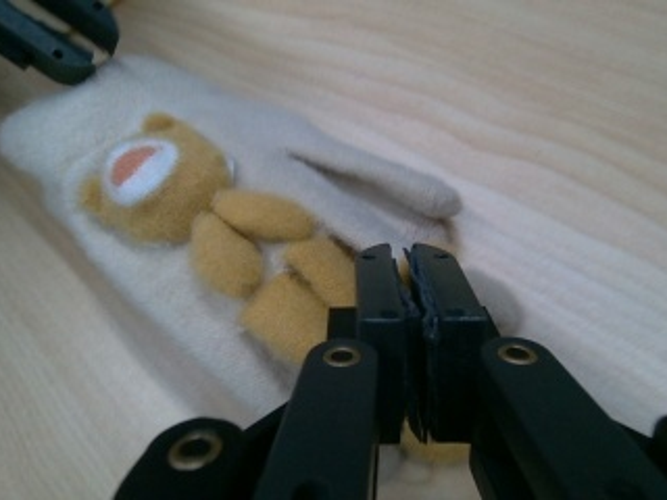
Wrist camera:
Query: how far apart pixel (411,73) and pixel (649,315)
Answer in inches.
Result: Just about 5.5 inches.
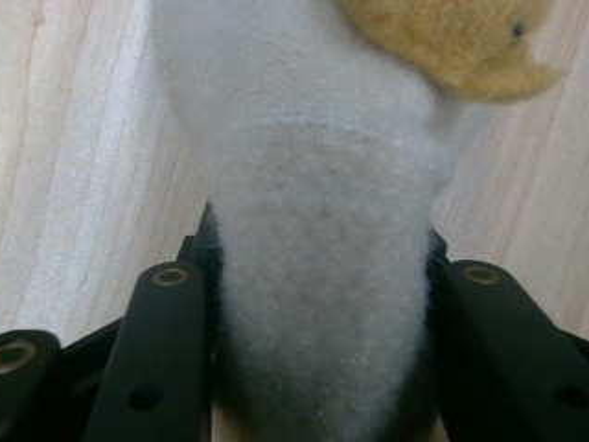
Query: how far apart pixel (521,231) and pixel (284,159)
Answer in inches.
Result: Just about 3.3 inches.
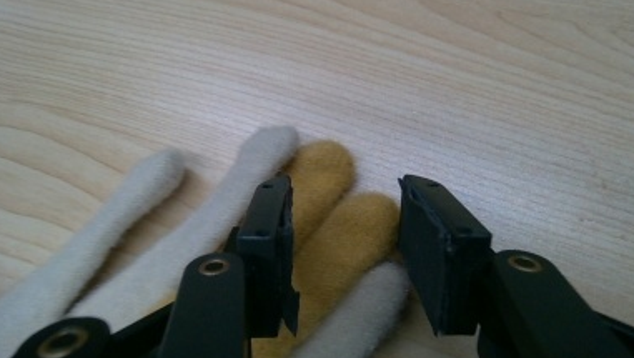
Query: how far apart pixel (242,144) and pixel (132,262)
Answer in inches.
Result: Just about 2.3 inches.
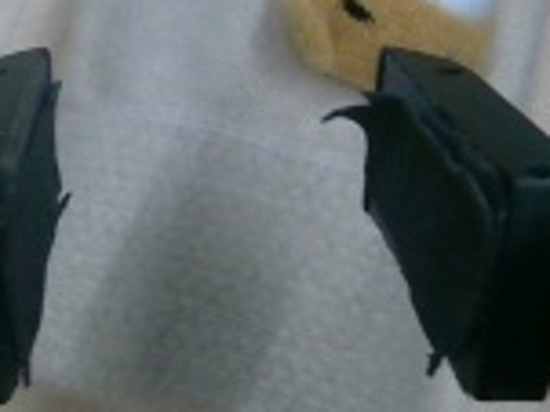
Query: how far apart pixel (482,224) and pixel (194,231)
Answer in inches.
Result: Just about 3.1 inches.
